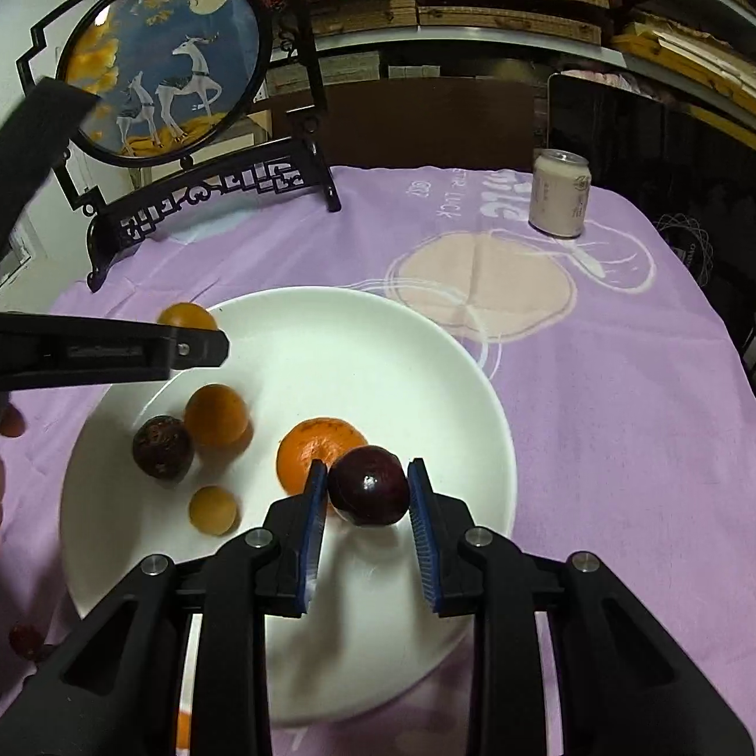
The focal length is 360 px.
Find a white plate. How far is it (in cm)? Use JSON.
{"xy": [357, 358], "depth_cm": 22.2}
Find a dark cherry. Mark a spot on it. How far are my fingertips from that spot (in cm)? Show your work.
Where the fingertips would meet: pixel (374, 478), depth ≈ 12.9 cm
Dark cherry: pixel (367, 484), depth ≈ 11.2 cm
Ahead = object depth - fingertip depth = 11.2 - 12.9 = -1.7 cm
Right of the fingertips ≈ -0.2 cm
Down from the fingertips ≈ -0.3 cm
Distance = √(ahead² + right² + down²) = √((-1.7)² + (-0.2)² + (-0.3)²) = 1.7 cm
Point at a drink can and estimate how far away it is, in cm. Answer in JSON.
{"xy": [560, 174], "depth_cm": 27.5}
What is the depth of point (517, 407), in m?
0.195
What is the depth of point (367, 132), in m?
0.898
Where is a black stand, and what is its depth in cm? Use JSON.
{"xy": [289, 164], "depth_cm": 42.5}
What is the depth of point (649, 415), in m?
0.173
